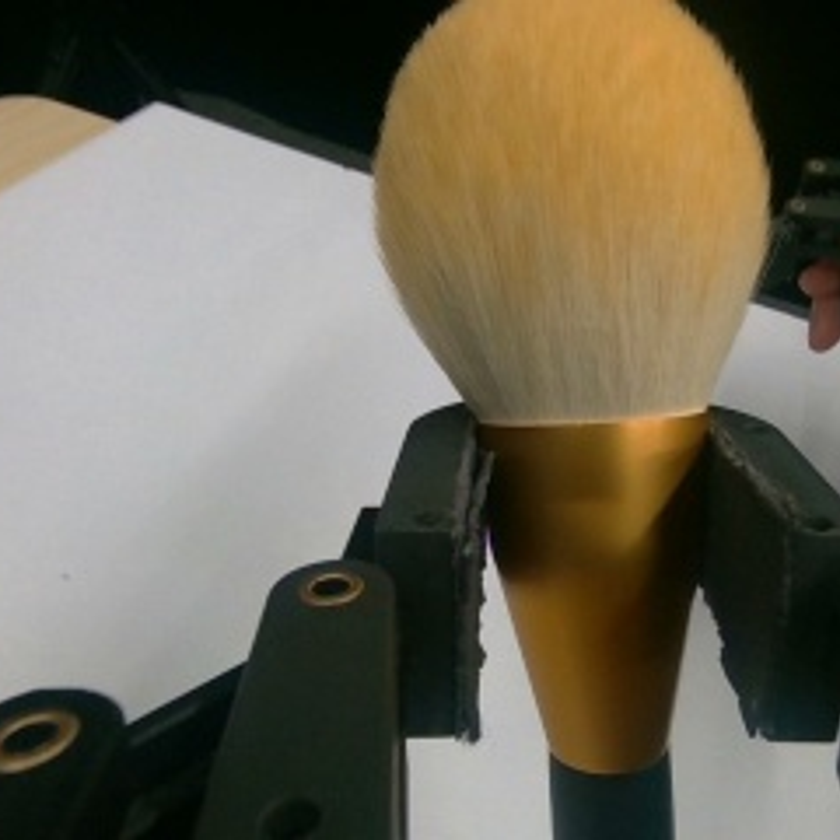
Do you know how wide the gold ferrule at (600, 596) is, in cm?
2.1 cm
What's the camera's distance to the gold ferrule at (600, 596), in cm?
8.4 cm
